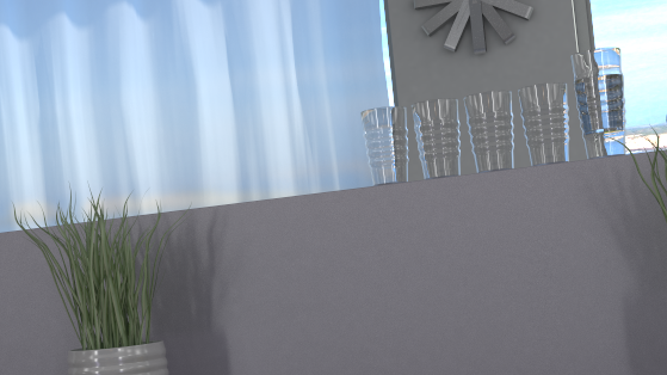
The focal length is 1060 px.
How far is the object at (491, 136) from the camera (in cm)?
159.7
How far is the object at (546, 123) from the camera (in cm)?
157.3
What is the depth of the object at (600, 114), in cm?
154.9
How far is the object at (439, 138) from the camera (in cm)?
162.0
